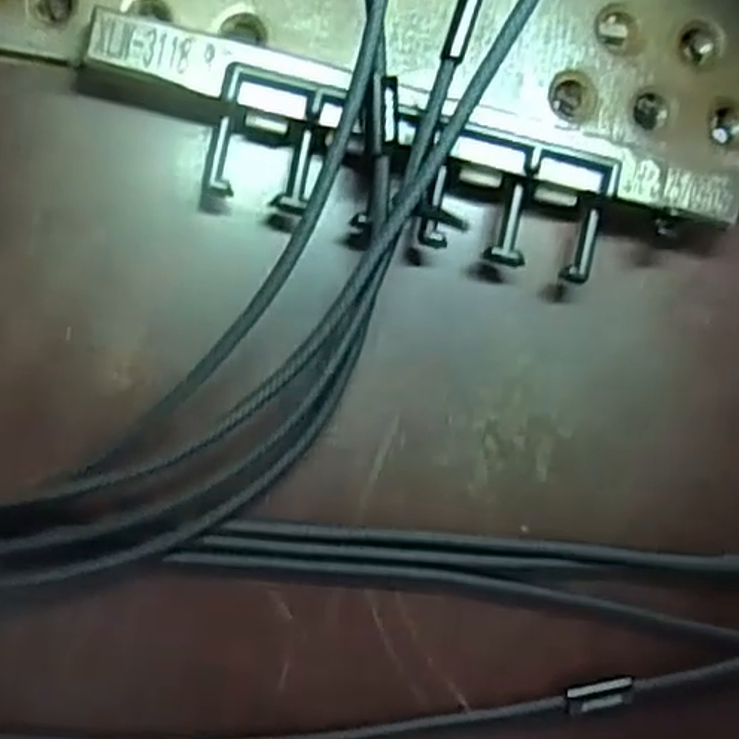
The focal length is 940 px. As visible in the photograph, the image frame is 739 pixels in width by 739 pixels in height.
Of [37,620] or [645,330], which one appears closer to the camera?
[37,620]

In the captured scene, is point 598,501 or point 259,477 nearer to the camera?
point 259,477

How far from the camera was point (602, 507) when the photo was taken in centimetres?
28.0

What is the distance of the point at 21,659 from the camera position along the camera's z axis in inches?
9.99

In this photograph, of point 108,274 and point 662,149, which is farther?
point 662,149

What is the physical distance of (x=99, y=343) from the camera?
0.253 metres

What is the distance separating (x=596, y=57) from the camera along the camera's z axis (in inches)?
11.09

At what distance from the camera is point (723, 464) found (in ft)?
0.945

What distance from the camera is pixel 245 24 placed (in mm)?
263

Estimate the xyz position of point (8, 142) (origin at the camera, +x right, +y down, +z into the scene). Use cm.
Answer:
(-9.7, -6.1, 24.9)

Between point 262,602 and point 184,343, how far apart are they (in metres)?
0.075

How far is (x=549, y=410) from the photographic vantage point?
0.277m

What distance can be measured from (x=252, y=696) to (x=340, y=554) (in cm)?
4.8

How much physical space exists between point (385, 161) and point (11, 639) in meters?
0.164

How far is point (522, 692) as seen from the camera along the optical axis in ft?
0.903

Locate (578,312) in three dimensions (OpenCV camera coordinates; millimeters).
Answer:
(60, -16, 279)

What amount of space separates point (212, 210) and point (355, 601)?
0.116m

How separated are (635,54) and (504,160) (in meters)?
0.060

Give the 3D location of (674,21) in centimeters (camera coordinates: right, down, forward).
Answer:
(8.8, -10.1, 28.5)

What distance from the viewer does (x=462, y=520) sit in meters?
0.270

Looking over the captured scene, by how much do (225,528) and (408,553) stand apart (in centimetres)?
5.2
